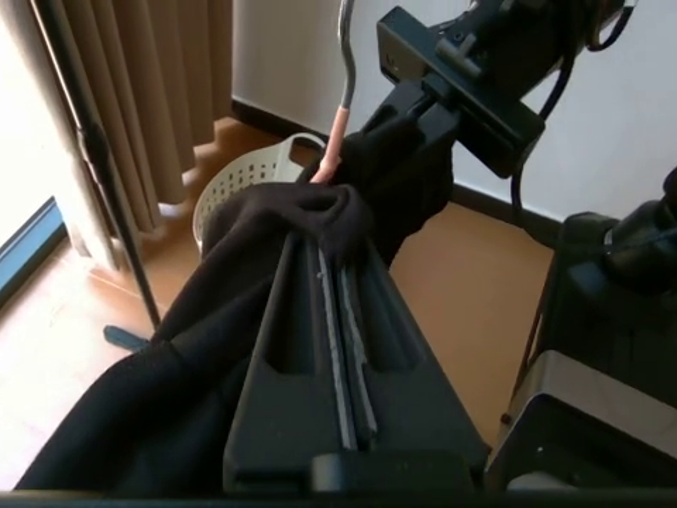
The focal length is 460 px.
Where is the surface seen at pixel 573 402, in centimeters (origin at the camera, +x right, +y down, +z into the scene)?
(22.6, 14.5, 46.4)

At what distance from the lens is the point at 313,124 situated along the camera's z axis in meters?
1.719

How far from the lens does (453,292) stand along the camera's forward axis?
151.3 cm

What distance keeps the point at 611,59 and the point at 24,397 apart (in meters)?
1.768

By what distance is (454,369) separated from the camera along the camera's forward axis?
1359 mm

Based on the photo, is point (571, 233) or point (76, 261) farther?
point (76, 261)

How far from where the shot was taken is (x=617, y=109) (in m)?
1.310

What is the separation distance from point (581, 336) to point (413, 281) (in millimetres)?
1000

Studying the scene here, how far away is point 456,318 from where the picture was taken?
1460 mm

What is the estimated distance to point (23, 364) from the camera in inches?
46.37

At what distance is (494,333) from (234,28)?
4.313 ft

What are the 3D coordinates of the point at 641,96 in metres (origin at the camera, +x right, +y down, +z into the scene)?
(0.787, -0.413, 1.269)

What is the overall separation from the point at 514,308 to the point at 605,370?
3.498 feet

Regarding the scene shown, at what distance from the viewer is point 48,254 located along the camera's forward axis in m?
1.369

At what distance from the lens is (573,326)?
51.7cm

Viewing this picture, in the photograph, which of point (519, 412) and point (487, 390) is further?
point (487, 390)

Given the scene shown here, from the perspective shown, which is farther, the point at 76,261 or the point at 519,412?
the point at 76,261

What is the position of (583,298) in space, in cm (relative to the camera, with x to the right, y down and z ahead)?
(27.2, 5.0, 53.9)

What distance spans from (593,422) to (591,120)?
3.756 feet

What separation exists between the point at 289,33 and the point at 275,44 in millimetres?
72

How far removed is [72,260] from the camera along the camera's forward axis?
138.2 centimetres
